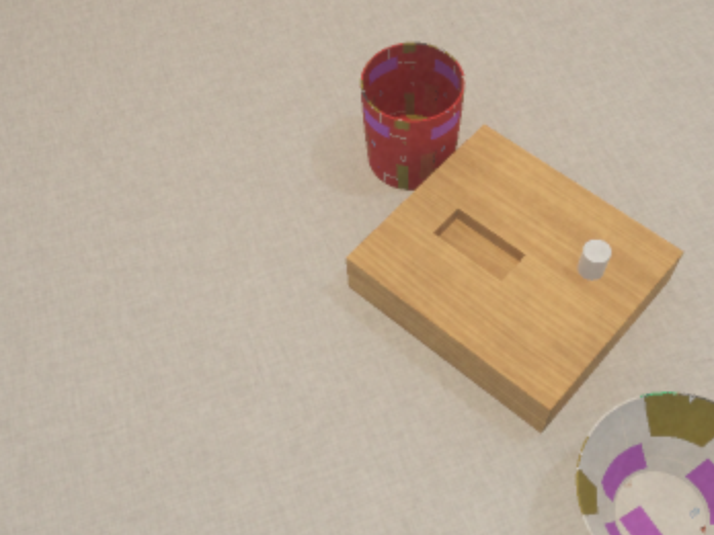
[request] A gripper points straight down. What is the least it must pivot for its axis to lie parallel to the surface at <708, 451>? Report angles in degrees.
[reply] Approx. 33 degrees.
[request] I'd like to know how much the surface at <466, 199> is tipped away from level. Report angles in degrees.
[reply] Approx. 2 degrees.
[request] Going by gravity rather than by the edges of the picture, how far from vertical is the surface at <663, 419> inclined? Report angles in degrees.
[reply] Approx. 31 degrees.
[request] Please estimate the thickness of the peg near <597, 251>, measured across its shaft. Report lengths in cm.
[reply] Approx. 1.7 centimetres.
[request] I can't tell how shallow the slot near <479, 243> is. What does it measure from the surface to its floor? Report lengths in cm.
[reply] Approx. 1.2 centimetres.
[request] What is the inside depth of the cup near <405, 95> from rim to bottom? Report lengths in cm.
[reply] Approx. 7.0 centimetres.
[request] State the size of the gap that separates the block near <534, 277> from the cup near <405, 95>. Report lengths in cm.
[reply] Approx. 0.6 centimetres.
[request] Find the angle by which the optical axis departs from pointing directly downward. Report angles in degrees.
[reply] Approx. 31 degrees.
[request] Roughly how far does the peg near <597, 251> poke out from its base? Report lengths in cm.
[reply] Approx. 2.1 centimetres.
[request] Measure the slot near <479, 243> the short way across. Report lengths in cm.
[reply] Approx. 2.6 centimetres.
